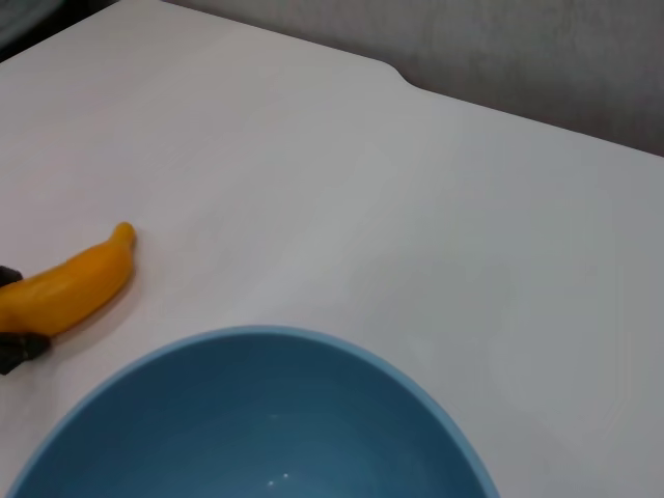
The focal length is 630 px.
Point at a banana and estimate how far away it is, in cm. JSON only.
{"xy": [78, 286], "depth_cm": 38.4}
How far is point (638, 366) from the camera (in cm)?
33.8
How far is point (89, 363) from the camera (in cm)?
38.1
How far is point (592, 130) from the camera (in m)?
0.518
